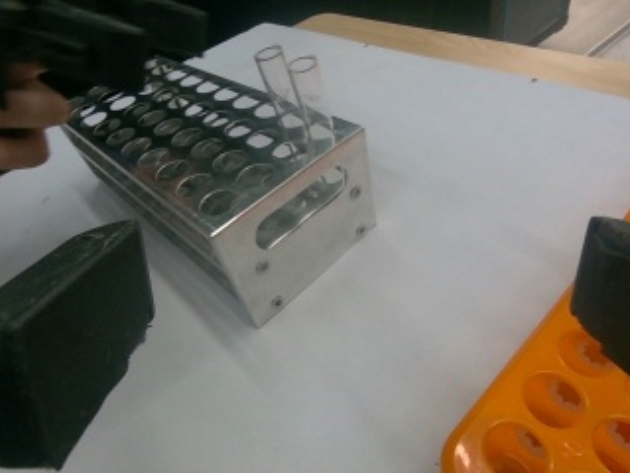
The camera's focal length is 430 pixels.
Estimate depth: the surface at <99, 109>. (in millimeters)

The depth is 315 millimeters.

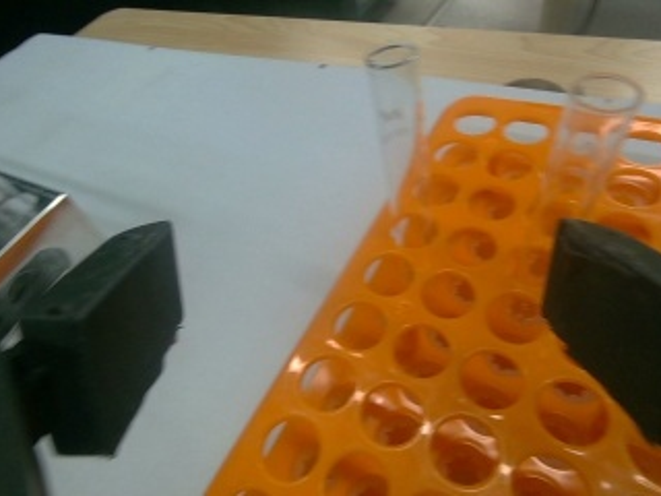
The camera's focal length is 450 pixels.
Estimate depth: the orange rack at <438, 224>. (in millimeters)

The depth is 173 millimeters.

